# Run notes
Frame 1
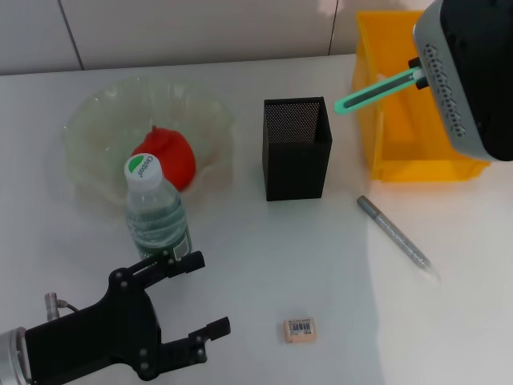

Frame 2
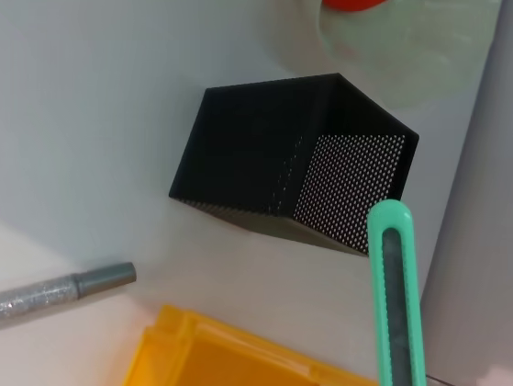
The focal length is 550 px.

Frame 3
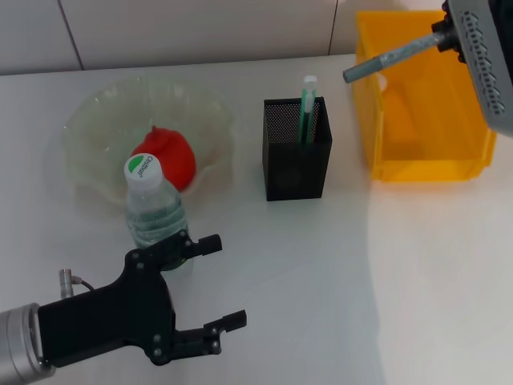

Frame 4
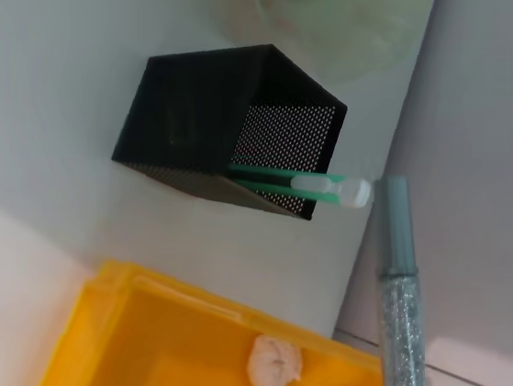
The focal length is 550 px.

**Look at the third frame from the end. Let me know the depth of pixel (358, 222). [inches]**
12

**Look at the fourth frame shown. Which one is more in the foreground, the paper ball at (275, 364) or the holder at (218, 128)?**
holder

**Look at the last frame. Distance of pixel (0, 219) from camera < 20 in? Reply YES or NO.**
YES

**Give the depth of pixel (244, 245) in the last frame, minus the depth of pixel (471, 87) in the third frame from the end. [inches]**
-3

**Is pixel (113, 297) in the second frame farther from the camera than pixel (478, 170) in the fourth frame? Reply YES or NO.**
NO

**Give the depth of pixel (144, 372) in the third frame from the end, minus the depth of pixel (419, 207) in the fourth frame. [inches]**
-9

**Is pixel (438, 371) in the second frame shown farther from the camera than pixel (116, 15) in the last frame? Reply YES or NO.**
YES

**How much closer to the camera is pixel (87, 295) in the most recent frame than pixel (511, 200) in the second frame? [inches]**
7

